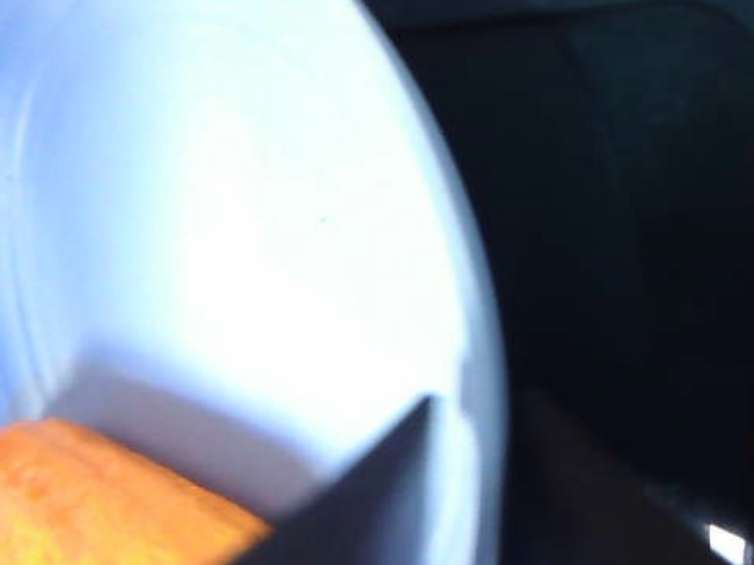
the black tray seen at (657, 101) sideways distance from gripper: 2.6 cm to the right
